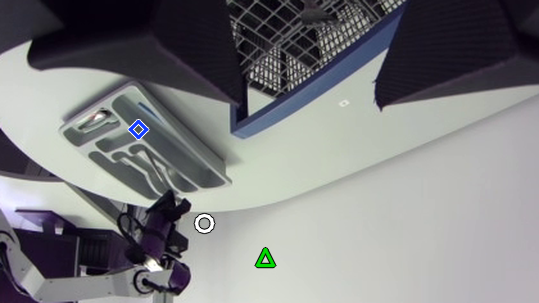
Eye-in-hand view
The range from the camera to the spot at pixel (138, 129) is 21.6 inches.
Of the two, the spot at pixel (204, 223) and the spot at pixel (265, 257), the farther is the spot at pixel (204, 223).
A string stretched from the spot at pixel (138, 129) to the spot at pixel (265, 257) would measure 23.9 inches.
